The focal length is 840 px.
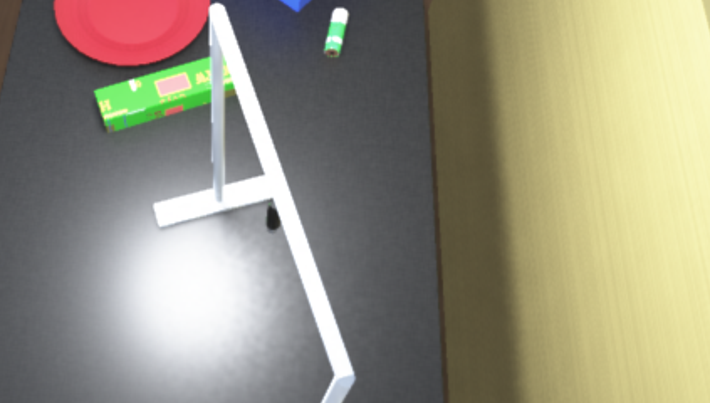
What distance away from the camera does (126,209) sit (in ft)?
3.405

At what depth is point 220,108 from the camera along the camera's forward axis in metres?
0.840

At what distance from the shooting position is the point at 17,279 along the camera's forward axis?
98.0 cm

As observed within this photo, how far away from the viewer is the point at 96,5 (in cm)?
115.4

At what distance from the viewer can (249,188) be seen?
106.0 cm

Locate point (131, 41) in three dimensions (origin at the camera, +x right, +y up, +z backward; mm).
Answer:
(-311, 223, -1138)

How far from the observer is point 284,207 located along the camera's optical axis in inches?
24.78

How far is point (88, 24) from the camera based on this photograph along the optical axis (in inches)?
44.74

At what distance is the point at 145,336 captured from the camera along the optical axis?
97.6 cm
